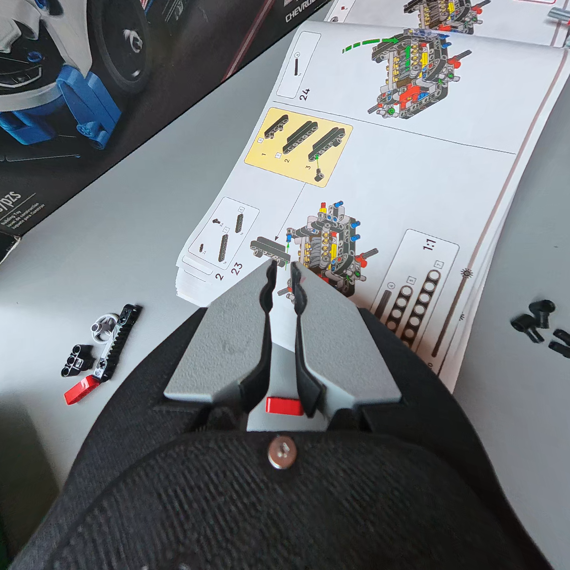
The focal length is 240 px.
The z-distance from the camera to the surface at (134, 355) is 17.5 cm.
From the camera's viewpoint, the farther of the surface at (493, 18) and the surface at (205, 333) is the surface at (493, 18).
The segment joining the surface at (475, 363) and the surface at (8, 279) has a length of 36.7 cm.
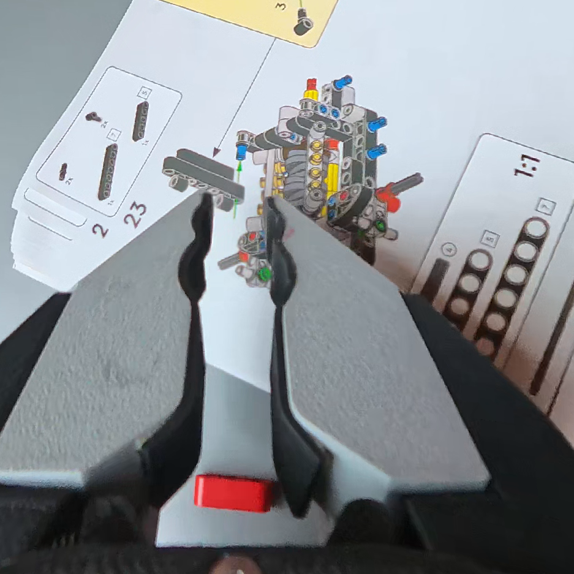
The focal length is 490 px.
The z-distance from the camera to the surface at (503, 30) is 16.9 cm.
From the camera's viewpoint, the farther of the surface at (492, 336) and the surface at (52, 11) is the surface at (52, 11).
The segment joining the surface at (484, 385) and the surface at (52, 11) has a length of 21.8 cm.
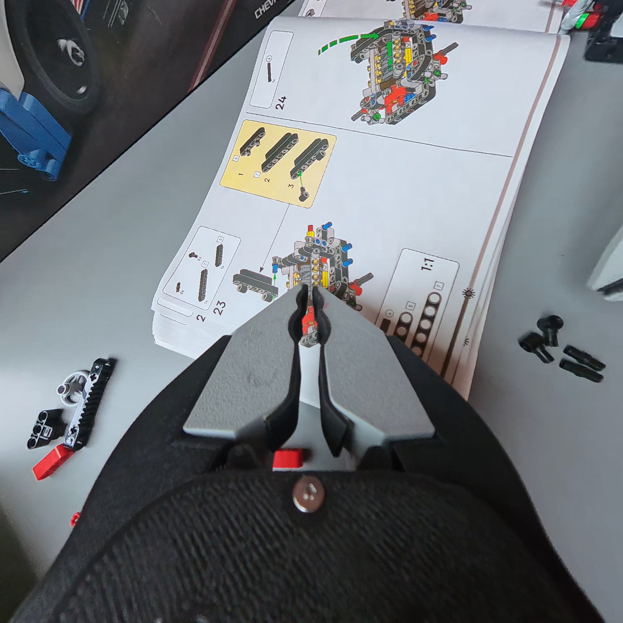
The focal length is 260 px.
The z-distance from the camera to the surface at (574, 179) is 15.7 cm.
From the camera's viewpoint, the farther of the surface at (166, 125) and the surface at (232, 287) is the surface at (166, 125).
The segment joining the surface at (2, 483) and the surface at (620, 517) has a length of 34.3 cm.
